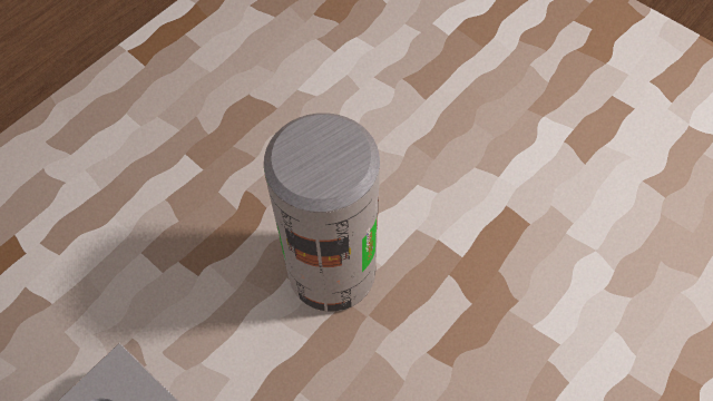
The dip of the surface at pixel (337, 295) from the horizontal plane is 90°.
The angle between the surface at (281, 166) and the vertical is 90°.
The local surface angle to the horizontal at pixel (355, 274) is 90°.
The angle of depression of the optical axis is 61°.
